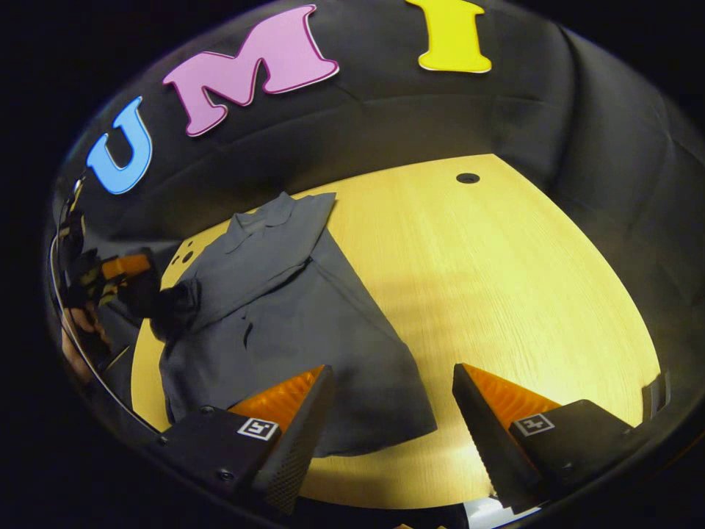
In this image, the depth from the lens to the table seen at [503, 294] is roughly 0.257 metres.
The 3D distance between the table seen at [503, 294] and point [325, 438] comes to 0.302 metres.
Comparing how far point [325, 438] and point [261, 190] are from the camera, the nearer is point [325, 438].
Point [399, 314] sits 0.291 metres from the camera.
